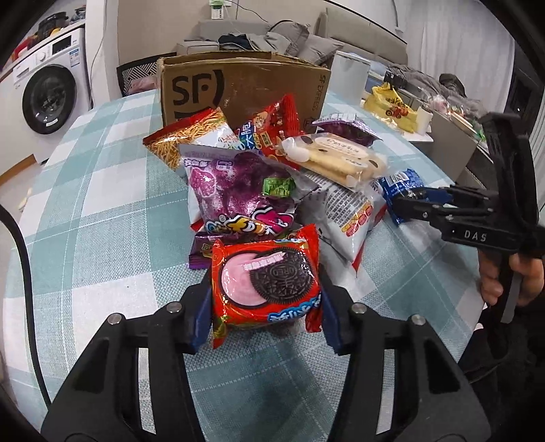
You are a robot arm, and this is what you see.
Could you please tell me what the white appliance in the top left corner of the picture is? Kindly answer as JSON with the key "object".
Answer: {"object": "washing machine"}
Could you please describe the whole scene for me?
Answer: A black gripper reaches over a table with a pale checked covering, where colourful snack packets are piled in front of a cardboard box. On the right, a hand holds another black gripper that reaches towards a blue packet. A white front-loading washing machine stands in the background on the left, and there are cushions and a pale curtain further back.
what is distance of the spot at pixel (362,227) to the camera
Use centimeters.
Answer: 15.7
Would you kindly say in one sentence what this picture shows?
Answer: The picture shows two black grippers at a table covered with a checked cloth, with a heap of colourful snack packets and a cardboard box on it.
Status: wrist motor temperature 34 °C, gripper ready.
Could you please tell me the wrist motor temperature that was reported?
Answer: The reported wrist motor temperature is 34 °C.
